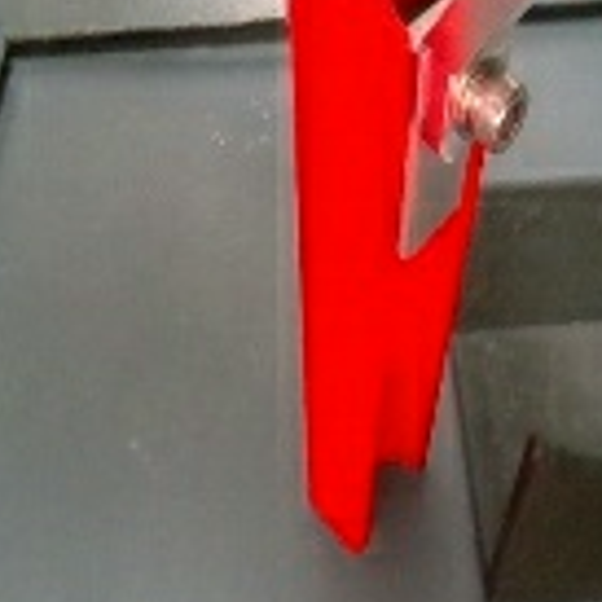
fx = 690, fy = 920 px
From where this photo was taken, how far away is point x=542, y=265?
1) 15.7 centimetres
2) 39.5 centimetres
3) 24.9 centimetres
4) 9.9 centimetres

3

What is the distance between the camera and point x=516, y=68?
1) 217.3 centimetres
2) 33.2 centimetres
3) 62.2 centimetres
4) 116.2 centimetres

2

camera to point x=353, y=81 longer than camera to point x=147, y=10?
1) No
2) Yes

1

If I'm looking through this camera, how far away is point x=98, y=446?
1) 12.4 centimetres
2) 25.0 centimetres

2

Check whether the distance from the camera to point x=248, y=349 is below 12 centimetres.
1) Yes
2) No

2

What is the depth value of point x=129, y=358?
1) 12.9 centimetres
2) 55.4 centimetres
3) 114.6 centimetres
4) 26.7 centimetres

4

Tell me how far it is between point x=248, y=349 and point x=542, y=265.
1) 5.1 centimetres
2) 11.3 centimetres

2

